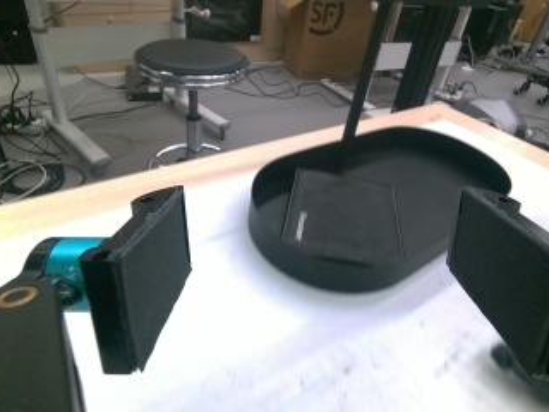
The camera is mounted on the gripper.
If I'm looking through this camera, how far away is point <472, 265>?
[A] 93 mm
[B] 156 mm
A
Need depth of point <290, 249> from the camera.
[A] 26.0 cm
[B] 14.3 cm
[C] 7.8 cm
A
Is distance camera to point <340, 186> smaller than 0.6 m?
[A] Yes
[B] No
A
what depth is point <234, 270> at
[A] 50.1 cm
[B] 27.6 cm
B
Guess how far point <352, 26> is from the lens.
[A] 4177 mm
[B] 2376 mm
B
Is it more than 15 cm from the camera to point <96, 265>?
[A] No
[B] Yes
A
